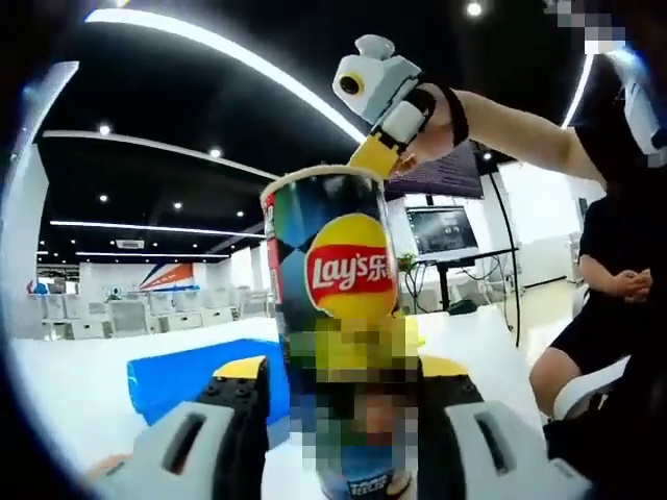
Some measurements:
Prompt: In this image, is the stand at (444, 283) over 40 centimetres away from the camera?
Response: yes

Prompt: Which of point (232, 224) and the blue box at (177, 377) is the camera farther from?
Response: point (232, 224)

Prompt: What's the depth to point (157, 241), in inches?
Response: 181.8 inches

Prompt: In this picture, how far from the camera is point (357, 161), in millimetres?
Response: 137 millimetres

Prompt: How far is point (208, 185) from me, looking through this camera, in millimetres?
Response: 3283 millimetres

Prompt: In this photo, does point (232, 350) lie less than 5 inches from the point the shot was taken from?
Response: no

